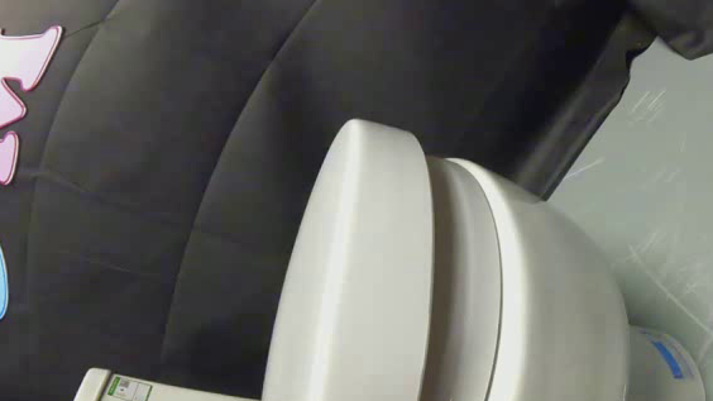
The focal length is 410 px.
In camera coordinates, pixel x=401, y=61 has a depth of 69.0 cm.
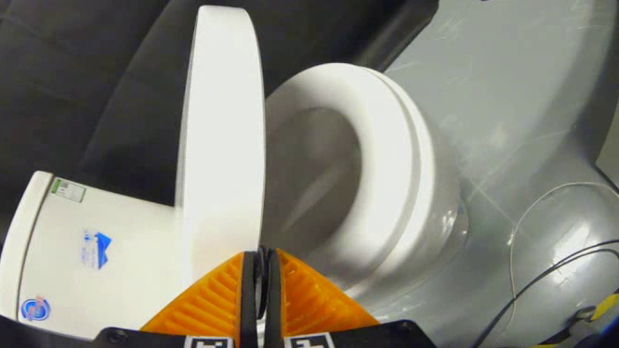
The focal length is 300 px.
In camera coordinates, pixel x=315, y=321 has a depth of 9.1 cm.
